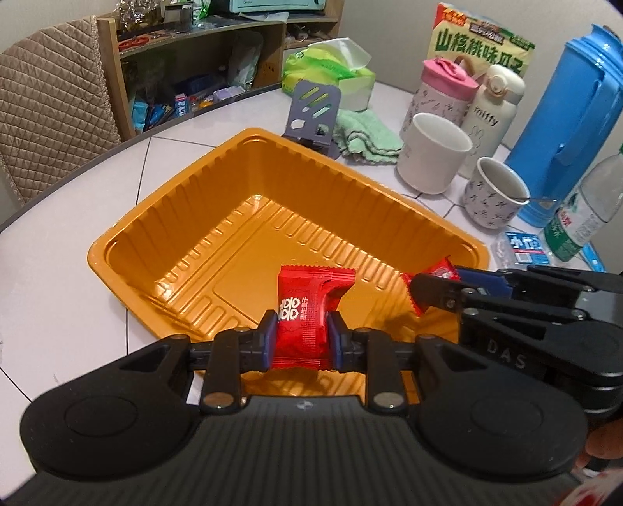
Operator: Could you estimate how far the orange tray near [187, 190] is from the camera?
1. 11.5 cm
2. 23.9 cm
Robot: 2. 23.9 cm
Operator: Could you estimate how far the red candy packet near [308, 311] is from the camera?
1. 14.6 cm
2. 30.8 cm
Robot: 1. 14.6 cm
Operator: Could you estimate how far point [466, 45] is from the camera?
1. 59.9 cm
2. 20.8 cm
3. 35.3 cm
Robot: 3. 35.3 cm
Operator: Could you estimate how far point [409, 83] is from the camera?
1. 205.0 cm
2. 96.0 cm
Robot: 2. 96.0 cm
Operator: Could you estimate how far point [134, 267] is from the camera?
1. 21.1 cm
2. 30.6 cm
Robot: 1. 21.1 cm
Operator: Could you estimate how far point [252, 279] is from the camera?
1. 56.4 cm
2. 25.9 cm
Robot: 2. 25.9 cm
